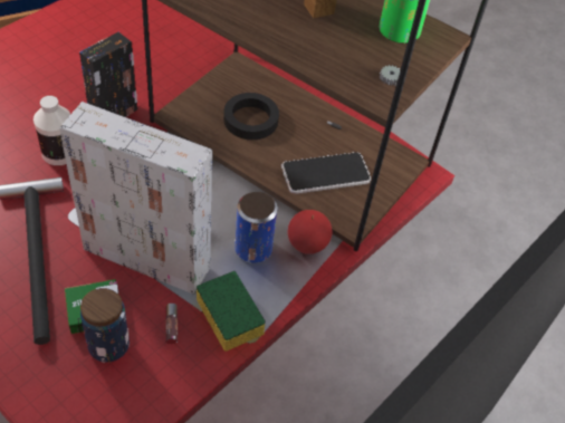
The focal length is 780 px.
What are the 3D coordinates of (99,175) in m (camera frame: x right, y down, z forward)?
(-0.271, -0.053, 1.156)

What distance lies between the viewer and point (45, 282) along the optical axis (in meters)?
1.277

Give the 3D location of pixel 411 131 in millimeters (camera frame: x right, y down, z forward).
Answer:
(414, -258, 2492)

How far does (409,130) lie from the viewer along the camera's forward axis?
2494mm

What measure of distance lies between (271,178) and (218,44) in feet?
1.354

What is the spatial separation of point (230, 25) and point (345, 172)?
377mm

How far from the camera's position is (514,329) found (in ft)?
3.112

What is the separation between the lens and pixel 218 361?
1233 millimetres

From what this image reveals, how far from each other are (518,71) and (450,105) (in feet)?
4.761

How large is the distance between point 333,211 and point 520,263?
701mm

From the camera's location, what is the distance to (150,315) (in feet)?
4.179

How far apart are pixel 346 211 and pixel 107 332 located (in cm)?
50.2

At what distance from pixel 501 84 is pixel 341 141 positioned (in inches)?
52.68

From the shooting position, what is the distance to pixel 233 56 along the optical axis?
1.666m

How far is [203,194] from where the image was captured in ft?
3.759

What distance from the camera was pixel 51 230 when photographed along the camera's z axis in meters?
1.362

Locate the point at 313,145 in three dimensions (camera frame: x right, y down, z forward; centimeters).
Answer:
(6.0, -12.9, 152.1)

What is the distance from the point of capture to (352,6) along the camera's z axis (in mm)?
1308
